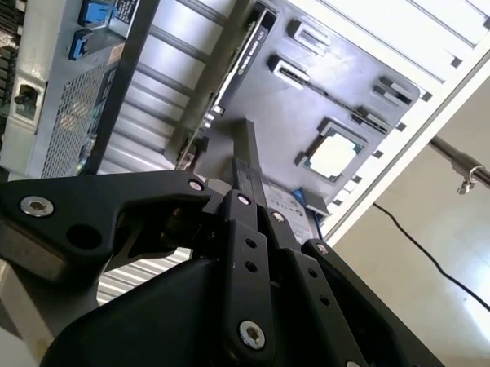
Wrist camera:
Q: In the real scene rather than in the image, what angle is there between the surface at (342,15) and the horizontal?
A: about 0 degrees
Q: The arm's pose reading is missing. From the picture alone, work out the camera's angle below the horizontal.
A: about 59 degrees
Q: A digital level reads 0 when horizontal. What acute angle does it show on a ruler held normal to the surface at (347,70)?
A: about 88 degrees
